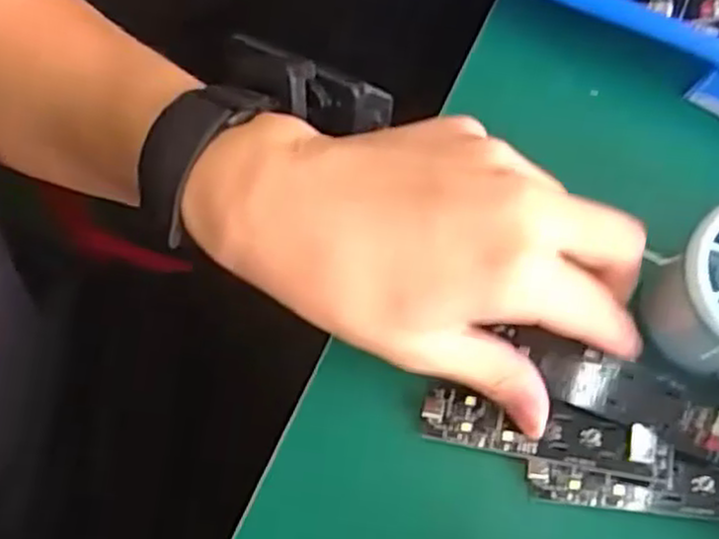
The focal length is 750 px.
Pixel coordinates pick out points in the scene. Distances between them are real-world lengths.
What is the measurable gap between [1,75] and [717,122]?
304mm

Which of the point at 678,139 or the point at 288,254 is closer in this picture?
the point at 288,254

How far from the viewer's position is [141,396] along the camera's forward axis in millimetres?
409

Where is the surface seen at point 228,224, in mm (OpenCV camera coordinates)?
(-43, -14, 249)

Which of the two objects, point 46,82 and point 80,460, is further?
point 80,460

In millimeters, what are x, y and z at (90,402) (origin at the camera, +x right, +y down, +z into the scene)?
(-146, 72, 403)

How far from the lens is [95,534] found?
38.3cm

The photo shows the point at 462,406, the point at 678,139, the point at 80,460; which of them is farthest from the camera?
the point at 80,460

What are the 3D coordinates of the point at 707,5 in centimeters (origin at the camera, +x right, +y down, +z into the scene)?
(15.1, -11.4, 33.2)

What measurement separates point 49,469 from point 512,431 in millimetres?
250

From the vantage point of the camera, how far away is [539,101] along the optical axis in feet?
1.153

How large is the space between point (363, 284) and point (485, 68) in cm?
16.4

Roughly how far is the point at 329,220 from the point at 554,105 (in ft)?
0.526

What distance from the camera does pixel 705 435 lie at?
0.894 ft

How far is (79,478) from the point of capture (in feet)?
1.286

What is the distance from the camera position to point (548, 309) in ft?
0.804

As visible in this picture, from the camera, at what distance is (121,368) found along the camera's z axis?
40.8 cm

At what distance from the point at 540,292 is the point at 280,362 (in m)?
0.206

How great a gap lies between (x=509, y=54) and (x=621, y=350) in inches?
6.23

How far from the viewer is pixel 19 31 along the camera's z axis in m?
0.304

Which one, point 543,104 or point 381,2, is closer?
point 543,104

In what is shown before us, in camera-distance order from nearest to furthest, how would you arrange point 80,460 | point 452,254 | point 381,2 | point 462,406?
point 452,254
point 462,406
point 80,460
point 381,2

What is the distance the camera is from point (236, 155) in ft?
0.828
